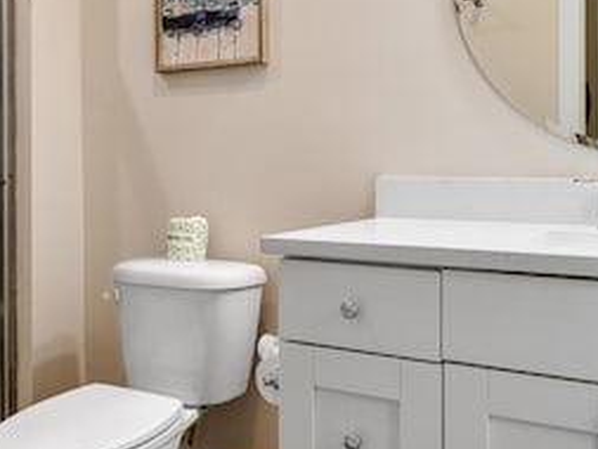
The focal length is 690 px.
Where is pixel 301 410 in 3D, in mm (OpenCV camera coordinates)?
(3, 326, 1285)

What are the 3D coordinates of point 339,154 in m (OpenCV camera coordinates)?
(0.10, -0.18, 1.73)

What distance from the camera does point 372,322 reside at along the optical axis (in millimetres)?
1201

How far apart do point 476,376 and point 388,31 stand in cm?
87

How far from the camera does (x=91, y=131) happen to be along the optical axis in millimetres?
2153

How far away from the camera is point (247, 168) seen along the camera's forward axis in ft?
6.16

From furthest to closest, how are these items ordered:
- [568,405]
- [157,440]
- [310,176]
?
[310,176]
[157,440]
[568,405]

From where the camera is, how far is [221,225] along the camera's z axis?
1936 millimetres

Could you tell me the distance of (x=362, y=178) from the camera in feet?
5.58

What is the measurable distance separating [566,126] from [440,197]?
12.1 inches

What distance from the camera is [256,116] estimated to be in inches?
72.5

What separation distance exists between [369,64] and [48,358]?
1300 mm

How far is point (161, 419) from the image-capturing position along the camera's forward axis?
1.54 m

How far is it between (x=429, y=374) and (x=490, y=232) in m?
0.35

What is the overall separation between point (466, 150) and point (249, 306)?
2.17ft

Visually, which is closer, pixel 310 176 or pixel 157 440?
pixel 157 440

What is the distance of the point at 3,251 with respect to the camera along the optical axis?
6.86 ft

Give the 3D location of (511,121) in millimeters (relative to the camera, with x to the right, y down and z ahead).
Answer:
(471, -233, 1530)

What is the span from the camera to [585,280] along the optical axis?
1027 mm

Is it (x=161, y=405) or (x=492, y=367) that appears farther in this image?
(x=161, y=405)

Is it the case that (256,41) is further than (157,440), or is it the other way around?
(256,41)

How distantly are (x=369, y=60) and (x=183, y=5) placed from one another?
1.97 ft

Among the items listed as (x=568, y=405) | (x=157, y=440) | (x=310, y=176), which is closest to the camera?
(x=568, y=405)
